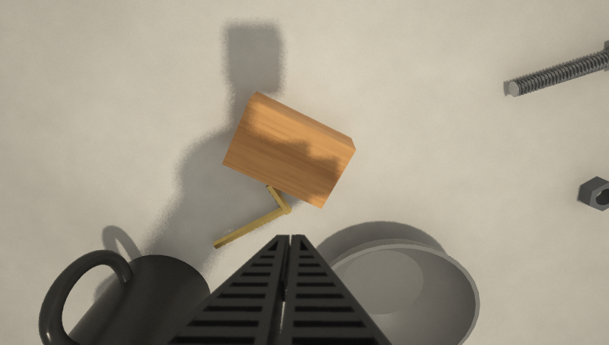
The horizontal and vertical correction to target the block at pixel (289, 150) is 0.7 cm left and 0.2 cm up.
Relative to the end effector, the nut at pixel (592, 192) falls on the right.
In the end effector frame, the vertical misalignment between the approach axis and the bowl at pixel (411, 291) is 12.3 cm down.
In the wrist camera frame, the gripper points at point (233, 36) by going up.
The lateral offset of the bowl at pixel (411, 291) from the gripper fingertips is 8.8 cm right.
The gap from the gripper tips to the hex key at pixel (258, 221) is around 13.3 cm.
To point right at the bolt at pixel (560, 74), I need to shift 15.0 cm right and 4.5 cm up.
